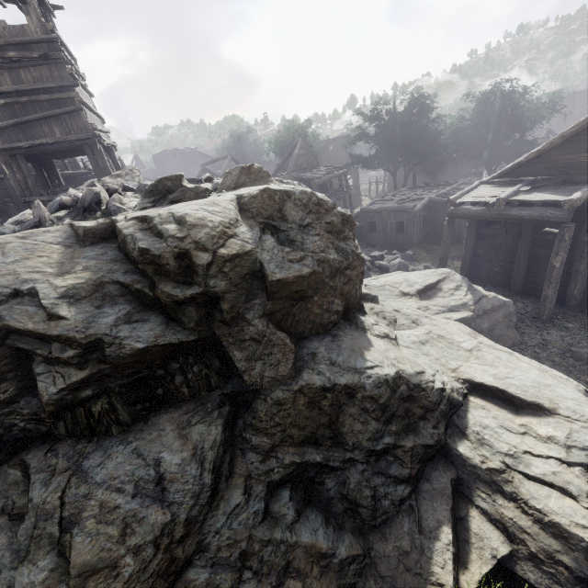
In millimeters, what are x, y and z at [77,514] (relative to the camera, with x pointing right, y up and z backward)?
(-3036, -3087, -4125)

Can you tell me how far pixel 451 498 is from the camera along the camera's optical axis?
5.43 m

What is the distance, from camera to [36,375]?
489 cm

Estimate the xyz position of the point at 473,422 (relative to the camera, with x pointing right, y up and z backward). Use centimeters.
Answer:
(389, -278, -637)

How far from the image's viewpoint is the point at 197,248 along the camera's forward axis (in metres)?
4.95

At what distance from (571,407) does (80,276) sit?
9912 millimetres

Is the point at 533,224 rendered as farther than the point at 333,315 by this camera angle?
Yes

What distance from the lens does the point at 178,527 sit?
14.0 ft

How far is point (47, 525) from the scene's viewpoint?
411 cm

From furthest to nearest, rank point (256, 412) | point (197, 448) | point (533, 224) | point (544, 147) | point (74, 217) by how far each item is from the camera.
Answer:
1. point (533, 224)
2. point (544, 147)
3. point (74, 217)
4. point (256, 412)
5. point (197, 448)

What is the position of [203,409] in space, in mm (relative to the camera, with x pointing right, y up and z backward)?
(-1698, -2163, -5516)

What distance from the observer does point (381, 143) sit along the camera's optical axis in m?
35.4

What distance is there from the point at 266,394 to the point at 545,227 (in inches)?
570

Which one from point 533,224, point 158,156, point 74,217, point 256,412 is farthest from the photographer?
point 158,156

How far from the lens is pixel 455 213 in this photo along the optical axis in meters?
13.7

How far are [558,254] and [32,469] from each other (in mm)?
15741

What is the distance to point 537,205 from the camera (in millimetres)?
11078

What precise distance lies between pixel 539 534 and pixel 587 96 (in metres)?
76.8

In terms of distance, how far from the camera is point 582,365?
9.48 m

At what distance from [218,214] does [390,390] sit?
4.84 metres

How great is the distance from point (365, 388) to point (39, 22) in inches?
680

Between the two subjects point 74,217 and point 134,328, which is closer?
point 134,328
